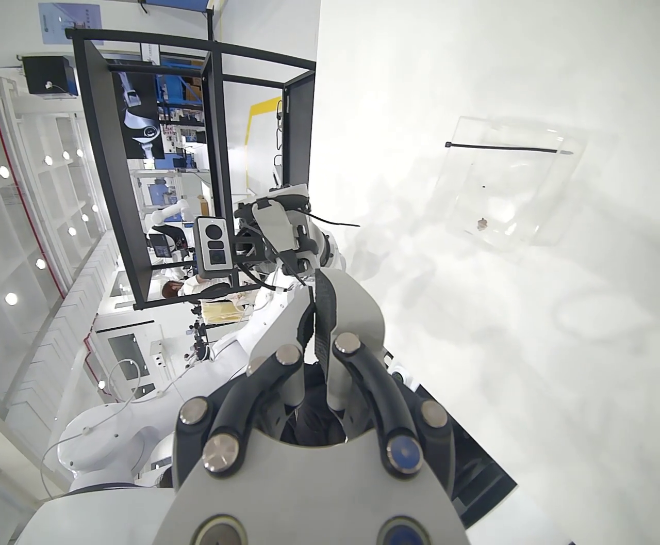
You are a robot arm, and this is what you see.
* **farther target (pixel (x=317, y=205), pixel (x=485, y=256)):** pixel (x=317, y=205)
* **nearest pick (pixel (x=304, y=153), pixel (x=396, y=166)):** pixel (x=396, y=166)
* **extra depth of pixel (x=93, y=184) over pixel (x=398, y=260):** 3932 millimeters
